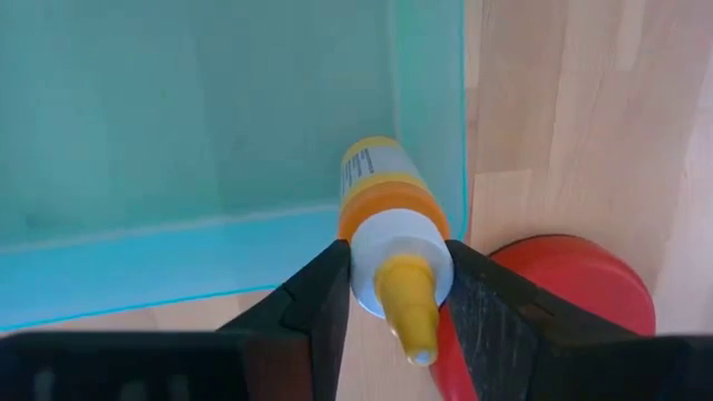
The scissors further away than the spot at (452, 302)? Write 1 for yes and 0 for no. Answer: The camera can't see the scissors from here.
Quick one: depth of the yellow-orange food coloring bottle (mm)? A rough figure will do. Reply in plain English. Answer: The camera's distance to the yellow-orange food coloring bottle comes out to 117 mm.
